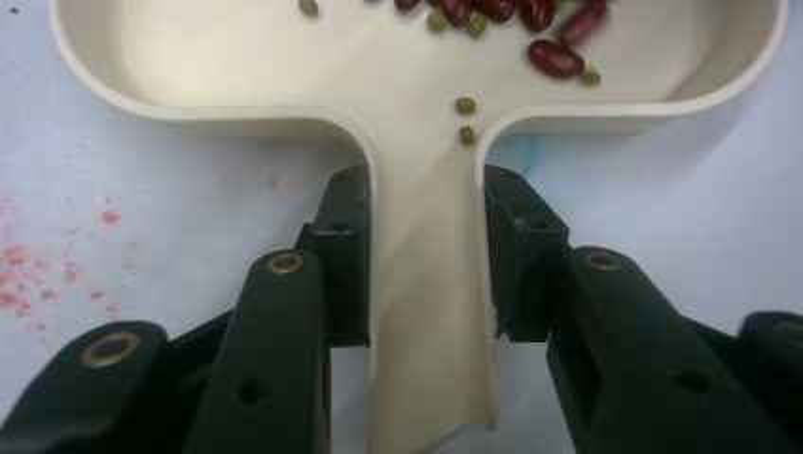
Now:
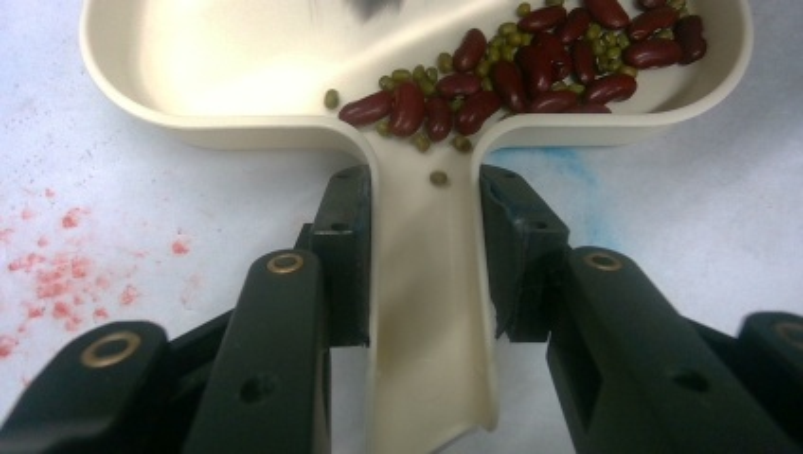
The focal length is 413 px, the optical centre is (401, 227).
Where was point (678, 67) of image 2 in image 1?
out of view
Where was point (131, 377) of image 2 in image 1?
on the gripper
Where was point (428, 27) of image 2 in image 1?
out of view
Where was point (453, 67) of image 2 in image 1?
out of view
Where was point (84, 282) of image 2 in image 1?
[23, 269]
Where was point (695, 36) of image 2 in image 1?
out of view
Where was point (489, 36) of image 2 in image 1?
out of view
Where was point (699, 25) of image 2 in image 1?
out of view
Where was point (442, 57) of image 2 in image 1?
out of view
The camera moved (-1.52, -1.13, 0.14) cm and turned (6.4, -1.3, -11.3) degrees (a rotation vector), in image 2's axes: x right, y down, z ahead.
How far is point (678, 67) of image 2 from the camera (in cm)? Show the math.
Same point in image 1: out of view, so can't triangulate
Depth ≈ 11.1 cm
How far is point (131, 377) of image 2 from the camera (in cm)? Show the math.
Same point in image 1: it moves with the camera, so can't triangulate
Depth ≈ 4.0 cm
